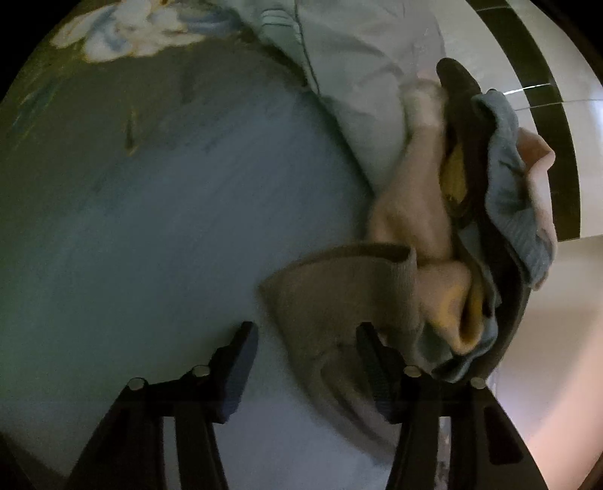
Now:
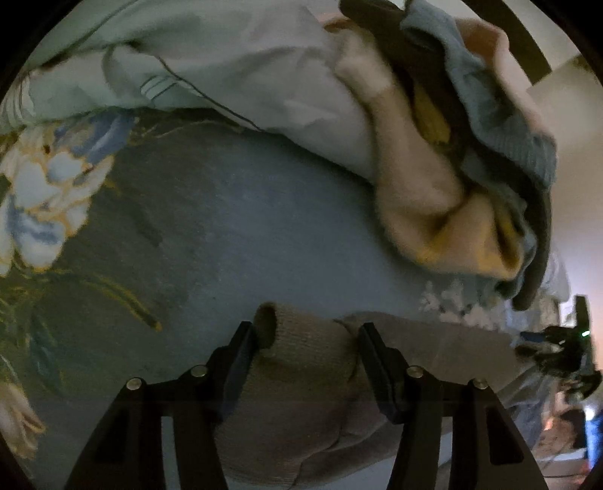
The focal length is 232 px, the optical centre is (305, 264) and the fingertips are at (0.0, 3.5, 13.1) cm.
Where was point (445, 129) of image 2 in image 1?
[462, 191]
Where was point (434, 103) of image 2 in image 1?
[464, 165]
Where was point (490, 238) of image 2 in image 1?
[458, 303]
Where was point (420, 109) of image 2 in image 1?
[450, 165]
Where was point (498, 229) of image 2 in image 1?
[466, 303]
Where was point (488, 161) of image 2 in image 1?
[484, 242]
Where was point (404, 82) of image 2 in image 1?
[449, 140]
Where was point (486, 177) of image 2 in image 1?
[477, 253]
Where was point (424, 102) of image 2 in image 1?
[457, 160]
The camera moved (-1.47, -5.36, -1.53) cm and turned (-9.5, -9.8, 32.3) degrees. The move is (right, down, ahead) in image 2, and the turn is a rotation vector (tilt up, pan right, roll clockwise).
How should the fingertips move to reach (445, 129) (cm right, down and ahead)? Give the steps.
Same point in image 1: (462, 191)
Lens distortion: significant, but it mostly cancels in the depth
With the camera's turn undone = (462, 191) rotated by (9.5, 9.8, -32.3) degrees = (452, 28)
Disparity in y = 28 - 129 = -101 px
Pixels from centre = 28 - 264 = -236 px
Depth = (focal length * move down - pixels from centre * move ahead) / disparity = (232 * (-5.36) - (-236) * (-1.53)) / (-101) = (-1243.52 - 361.08) / (-101) = -1604.6 / (-101) = 15.9 cm
Right of the camera ≈ 13.0 cm
Down from the camera ≈ -12.5 cm
Offset = (right, down, depth) - fingertips = (13.0, -12.5, 15.9) - (0.0, 3.5, 13.1) = (13.0, -16.0, 2.8) cm
Would closing now pinch that exact spot? no
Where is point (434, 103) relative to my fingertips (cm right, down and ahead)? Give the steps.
Same point in image 1: (464, 165)
Lens distortion: too large to triangulate
Estimated depth ≈ 13.7 cm
Right of the camera ≈ 10.8 cm
Down from the camera ≈ -13.6 cm
Offset = (right, down, depth) - fingertips = (10.8, -13.6, 13.7) - (0.0, 3.5, 13.1) = (10.8, -17.1, 0.6) cm
Would closing now pinch that exact spot? no
